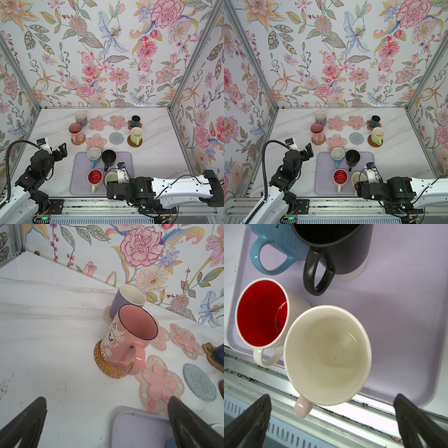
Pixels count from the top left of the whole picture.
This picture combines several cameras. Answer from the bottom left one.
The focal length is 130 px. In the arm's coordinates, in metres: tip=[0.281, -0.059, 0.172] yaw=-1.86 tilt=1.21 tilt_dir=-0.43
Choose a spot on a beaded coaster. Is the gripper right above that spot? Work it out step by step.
Beaded coaster: at (106, 315)
Spot straight below the gripper: (72, 431)
Error right in the image ≈ 0.060 m
Error up in the image ≈ 0.285 m
Image right, in the arm's axes = (cos(yaw), sin(yaw)) = (cos(-1.86), sin(-1.86)) = (-0.285, -0.958)
Image up, in the arm's axes = (-sin(yaw), cos(yaw)) = (0.958, -0.285)
Move = error right × image right + error up × image up = 0.060 × (-0.285, -0.958) + 0.285 × (0.958, -0.285) = (0.256, -0.139) m
New position = tip + move = (0.281, -0.059) + (0.256, -0.139) = (0.537, -0.198) m
Distance to move = √(0.256² + (-0.139)²) = 0.291 m
Lined up (within 0.02 m)? 0.291 ≥ 0.02, so no
